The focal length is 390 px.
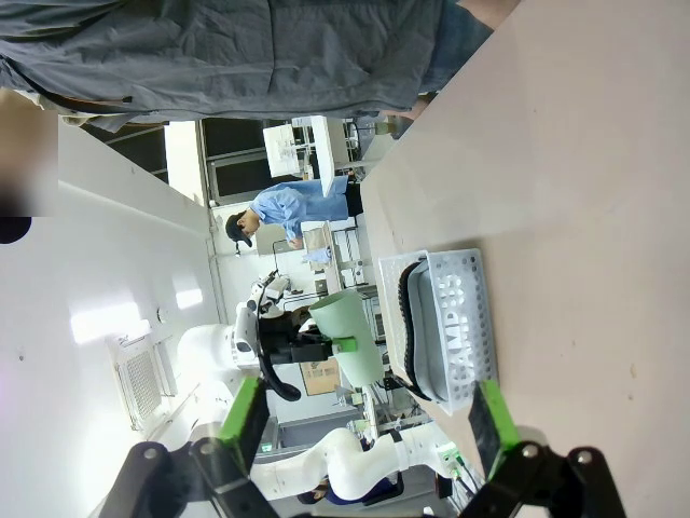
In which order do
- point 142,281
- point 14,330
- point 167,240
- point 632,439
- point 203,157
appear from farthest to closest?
1. point 203,157
2. point 167,240
3. point 142,281
4. point 14,330
5. point 632,439

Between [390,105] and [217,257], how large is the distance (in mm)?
4794

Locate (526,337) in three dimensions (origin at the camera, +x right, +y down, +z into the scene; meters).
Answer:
(0.193, 0.075, 0.382)

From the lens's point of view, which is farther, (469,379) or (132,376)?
(132,376)

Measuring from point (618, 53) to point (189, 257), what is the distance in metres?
4.41

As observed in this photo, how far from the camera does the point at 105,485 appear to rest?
1766 millimetres

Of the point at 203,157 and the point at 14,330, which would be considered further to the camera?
the point at 203,157

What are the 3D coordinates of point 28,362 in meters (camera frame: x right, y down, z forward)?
(-1.580, 0.476, 1.439)

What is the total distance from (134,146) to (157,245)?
177.7 centimetres

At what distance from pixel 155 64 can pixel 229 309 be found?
4947 mm

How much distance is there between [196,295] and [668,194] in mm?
4456

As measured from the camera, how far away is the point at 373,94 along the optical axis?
0.53m

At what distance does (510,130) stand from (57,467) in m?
2.29

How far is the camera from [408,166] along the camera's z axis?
689 millimetres

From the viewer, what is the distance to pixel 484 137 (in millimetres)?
398

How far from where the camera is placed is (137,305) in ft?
9.06

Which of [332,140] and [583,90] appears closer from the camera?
[583,90]

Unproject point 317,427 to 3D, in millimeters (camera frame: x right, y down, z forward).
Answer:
(-313, 1786, 4067)

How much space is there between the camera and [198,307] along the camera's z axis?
4188mm

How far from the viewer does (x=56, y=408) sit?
5.147 feet

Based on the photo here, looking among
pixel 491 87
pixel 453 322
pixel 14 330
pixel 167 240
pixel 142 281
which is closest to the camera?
pixel 491 87

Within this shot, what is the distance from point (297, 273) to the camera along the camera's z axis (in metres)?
4.91

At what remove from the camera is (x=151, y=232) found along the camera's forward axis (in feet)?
10.55
